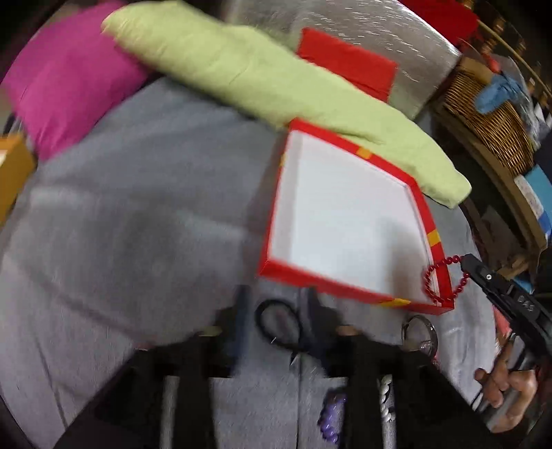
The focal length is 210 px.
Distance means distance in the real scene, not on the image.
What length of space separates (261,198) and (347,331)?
0.173 meters

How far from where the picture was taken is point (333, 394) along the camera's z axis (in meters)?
0.137

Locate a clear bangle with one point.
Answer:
[419, 333]

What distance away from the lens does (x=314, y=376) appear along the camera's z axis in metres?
0.142

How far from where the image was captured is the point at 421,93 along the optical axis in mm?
613

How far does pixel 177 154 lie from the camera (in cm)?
21.6

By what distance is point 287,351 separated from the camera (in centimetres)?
14.8

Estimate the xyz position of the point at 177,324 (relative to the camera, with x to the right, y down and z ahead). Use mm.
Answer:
(-71, 63, 132)

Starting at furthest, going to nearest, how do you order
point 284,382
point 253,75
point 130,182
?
point 253,75
point 130,182
point 284,382

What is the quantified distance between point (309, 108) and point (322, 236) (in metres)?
0.213

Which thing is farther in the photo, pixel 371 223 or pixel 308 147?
pixel 308 147

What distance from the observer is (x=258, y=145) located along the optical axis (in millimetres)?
274

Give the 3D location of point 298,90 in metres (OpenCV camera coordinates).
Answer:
(0.035, -0.227, 0.270)

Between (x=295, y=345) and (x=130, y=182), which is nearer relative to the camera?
(x=295, y=345)

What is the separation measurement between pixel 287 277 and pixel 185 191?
129mm

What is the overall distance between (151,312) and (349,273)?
180 mm

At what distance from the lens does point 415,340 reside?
0.188 metres

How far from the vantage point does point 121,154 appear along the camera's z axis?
187 mm

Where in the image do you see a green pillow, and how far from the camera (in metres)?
[259, 79], 0.245 metres

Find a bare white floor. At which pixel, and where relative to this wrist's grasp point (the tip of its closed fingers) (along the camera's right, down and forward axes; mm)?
(345, 214), offset (85, -62, 117)

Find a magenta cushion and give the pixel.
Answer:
(69, 83)

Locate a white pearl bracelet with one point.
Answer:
(385, 397)
